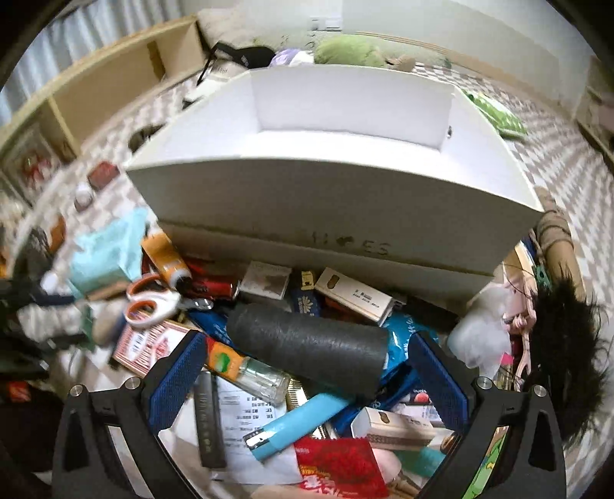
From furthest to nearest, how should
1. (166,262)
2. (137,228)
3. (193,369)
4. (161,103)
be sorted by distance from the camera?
(161,103)
(137,228)
(166,262)
(193,369)

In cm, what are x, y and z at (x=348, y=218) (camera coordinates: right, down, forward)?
(2.2, -2.6, 13.4)

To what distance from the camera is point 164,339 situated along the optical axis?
17.5cm

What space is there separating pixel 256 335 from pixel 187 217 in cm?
10.9

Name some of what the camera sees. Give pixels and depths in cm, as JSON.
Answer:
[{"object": "large white cardboard box", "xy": [330, 184], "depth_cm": 11.6}, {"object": "printed receipt", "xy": [253, 415], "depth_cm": 14.7}, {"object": "dark grey foam cylinder", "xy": [307, 351], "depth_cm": 13.4}, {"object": "light blue lighter", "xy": [296, 430], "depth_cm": 12.6}, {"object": "blue foil pouch", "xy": [403, 334], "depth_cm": 15.9}, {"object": "orange label", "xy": [229, 362], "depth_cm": 16.3}]

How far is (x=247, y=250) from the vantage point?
190 mm

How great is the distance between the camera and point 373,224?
0.133 metres

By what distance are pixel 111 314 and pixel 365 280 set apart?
0.850ft

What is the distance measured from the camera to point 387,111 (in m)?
0.275

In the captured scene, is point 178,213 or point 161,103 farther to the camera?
point 161,103

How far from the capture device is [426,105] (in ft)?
0.803

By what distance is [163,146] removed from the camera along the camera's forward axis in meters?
0.195

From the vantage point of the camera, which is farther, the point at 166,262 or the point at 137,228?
the point at 137,228

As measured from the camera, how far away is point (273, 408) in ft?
0.490

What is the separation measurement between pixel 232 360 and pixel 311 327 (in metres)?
0.073

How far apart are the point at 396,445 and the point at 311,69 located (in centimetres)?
41.5

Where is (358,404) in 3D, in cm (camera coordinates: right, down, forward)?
(3.4, 9.7, 14.1)

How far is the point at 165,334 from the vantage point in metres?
0.177
